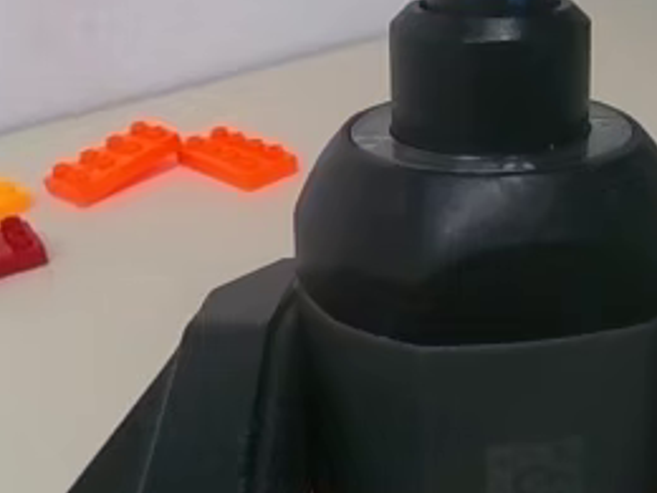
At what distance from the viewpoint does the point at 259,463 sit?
0.068 metres

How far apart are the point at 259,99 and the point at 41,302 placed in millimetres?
247

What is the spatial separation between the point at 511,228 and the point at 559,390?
0.013 metres

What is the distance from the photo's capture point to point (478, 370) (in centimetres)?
7.5

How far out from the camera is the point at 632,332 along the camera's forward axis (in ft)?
0.248

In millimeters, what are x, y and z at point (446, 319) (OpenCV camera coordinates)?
(9, 5, 74)

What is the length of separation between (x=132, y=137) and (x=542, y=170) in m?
0.476

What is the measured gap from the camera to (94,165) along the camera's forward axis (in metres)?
0.508

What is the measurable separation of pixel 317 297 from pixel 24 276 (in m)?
0.370

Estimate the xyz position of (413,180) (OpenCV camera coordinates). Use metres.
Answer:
(0.007, -0.005, 0.076)

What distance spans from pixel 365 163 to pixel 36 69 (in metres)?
0.556

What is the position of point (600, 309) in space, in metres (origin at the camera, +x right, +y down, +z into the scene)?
(0.020, 0.005, 0.074)

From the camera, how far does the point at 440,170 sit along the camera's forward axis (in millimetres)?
76

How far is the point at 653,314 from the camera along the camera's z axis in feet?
0.250

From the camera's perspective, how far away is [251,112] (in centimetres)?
59.8

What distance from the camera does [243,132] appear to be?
0.565 m

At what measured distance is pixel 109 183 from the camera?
50.0 cm
